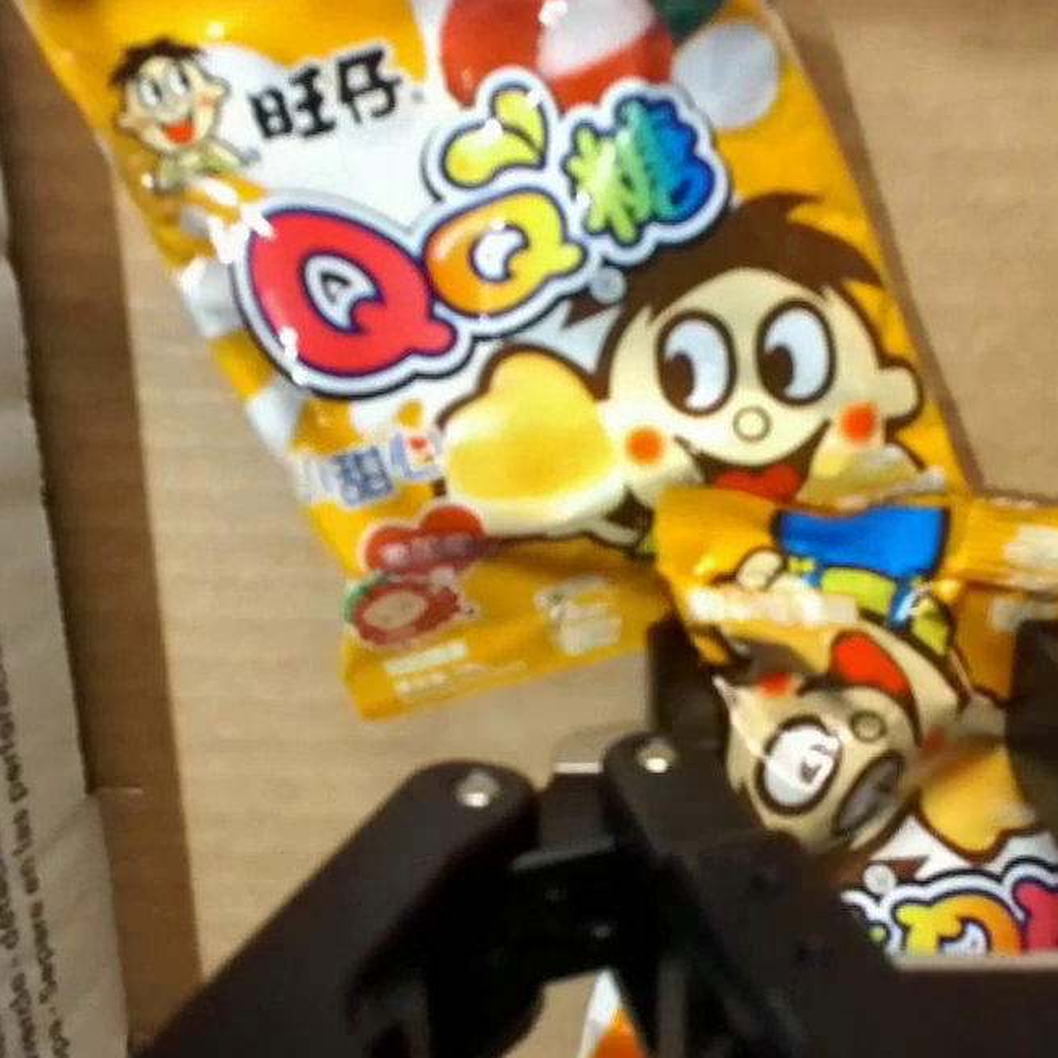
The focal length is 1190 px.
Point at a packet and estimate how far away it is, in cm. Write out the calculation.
Pixel: (498, 203)
Opposite edges: (224, 372), (813, 89)
Span in the image = √((813 - 224)² + (372 - 89)²) = 653 px
Real span ≈ 7.6 cm
Depth = focal length × real span / span in the image = 1190 × 7.6 / 653 = 13.8 cm
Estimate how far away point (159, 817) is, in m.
0.186
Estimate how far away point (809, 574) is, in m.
0.149
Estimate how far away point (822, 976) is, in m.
0.085
